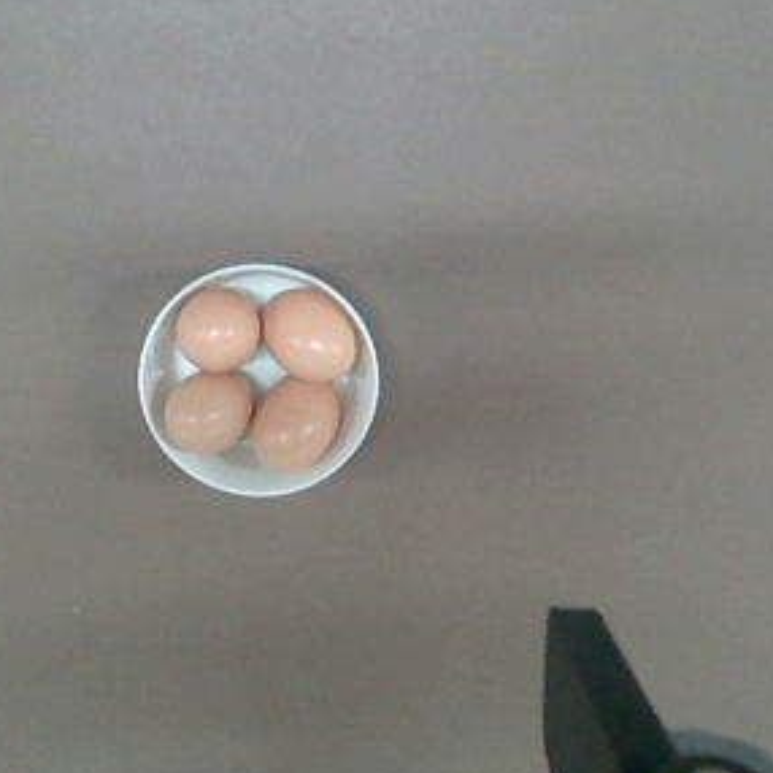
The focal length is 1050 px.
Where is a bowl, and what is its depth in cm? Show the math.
Position in the image: (231, 471)
Edges: (139, 381), (379, 381)
Size in the image = 379 − 139 = 240 px
Physical size ≈ 12.1 cm
Depth = focal length × physical size / size in the image = 1050 × 12.1 / 240 = 52.9 cm
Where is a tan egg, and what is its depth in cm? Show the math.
Position in the image: (295, 425)
Edges: (295, 379), (295, 468)
Size in the image = 468 − 379 = 89 px
Physical size ≈ 4.4 cm
Depth = focal length × physical size / size in the image = 1050 × 4.4 / 89 = 51.9 cm
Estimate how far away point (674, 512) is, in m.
0.581
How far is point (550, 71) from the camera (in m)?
0.542
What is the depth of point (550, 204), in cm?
55.3
